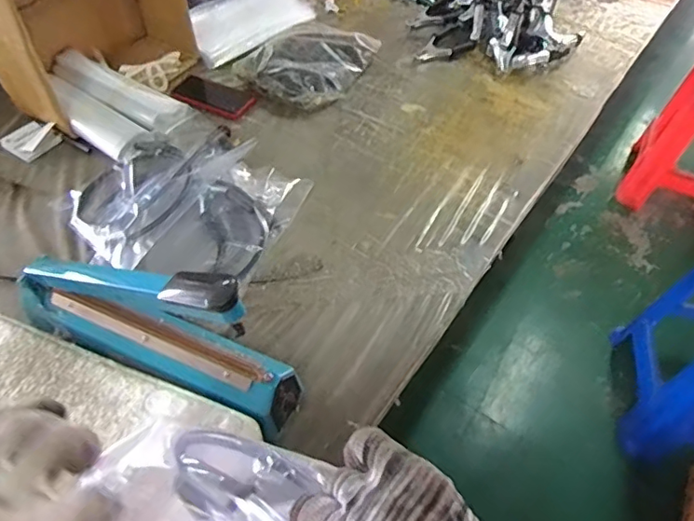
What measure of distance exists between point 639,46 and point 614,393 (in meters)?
0.921

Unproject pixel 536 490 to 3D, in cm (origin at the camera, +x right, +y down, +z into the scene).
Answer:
(47.8, 58.2, 135.8)

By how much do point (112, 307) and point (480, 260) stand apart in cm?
53.4

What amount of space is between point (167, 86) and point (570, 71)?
87.0 cm

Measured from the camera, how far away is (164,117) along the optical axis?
97.8cm

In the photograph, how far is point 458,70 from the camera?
3.857 ft

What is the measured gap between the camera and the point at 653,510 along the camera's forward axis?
4.405 ft

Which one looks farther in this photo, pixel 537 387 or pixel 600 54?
pixel 537 387

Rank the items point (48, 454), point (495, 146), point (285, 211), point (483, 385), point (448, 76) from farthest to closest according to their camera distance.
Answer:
point (483, 385), point (448, 76), point (495, 146), point (285, 211), point (48, 454)

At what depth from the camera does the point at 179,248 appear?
795mm

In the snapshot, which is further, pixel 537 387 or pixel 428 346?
pixel 537 387

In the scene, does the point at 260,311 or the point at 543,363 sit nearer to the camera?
the point at 260,311

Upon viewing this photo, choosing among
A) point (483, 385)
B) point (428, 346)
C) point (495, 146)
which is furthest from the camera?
point (483, 385)

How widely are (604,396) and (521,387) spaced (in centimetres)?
23.2

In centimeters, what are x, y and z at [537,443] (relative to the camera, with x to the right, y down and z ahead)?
(50.0, 48.1, 141.5)

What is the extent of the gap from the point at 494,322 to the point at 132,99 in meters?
1.136

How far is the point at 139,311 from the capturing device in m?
0.655

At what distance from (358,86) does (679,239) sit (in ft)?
4.812

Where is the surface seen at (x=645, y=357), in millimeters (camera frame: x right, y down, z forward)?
(785, 255, 1418)

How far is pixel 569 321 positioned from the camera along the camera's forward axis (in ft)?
5.502

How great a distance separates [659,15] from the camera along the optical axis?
136.9 centimetres

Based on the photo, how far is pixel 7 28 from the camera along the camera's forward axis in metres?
0.857

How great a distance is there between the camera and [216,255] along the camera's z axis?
0.809 m
